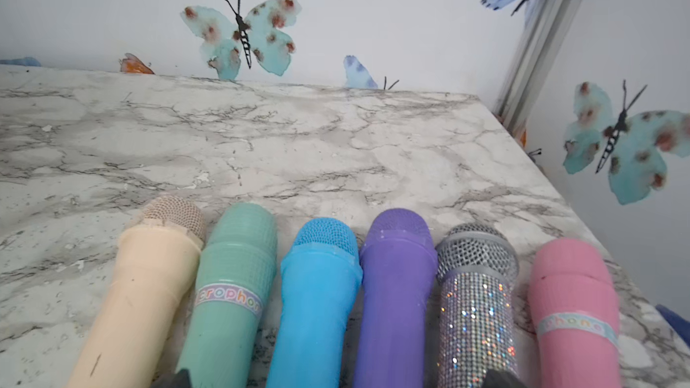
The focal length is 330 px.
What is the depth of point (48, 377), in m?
0.170
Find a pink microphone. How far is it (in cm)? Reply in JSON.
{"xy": [572, 295], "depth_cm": 18.9}
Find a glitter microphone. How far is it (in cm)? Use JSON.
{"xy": [477, 274], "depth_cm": 19.1}
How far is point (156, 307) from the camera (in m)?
0.169
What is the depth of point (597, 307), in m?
0.182
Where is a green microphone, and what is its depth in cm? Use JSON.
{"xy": [237, 260], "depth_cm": 18.2}
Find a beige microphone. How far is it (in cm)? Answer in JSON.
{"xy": [162, 240], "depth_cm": 18.5}
